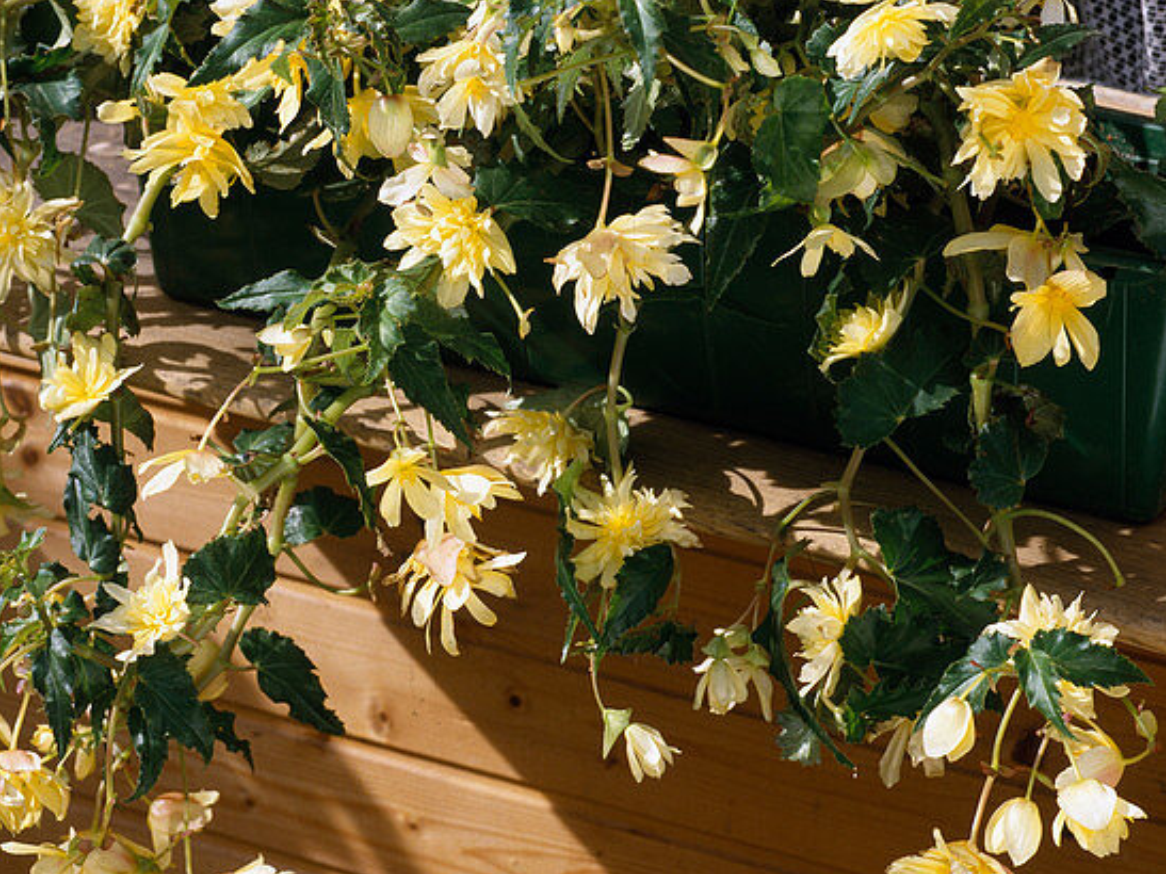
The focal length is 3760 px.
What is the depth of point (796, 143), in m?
1.795
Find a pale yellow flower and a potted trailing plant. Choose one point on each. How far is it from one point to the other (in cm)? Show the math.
Pale yellow flower: at (1024, 133), depth ≈ 176.0 cm
Potted trailing plant: at (563, 250), depth ≈ 189.3 cm
Offset across the image ≈ 21.7 cm
Depth offset = 189.3 − 176.0 = 13.3 cm
Straight-line distance = √(offset across the image² + depth offset²) = √(21.7² + 13.3²) = 25.5 cm
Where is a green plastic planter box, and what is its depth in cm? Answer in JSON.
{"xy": [770, 337], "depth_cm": 200.5}
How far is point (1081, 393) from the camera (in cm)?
192.7
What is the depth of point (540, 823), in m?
2.444
